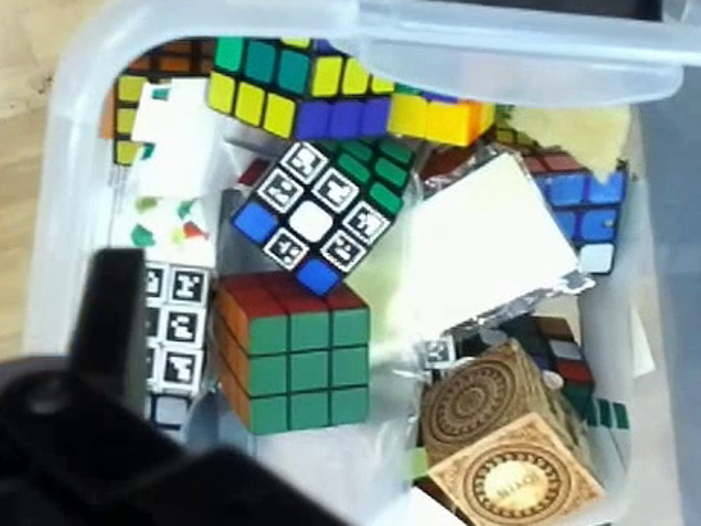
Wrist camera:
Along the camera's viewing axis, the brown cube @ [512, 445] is 51 centimeters out.
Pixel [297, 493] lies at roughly 10 centimeters from the camera.
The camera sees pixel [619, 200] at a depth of 54 centimeters.
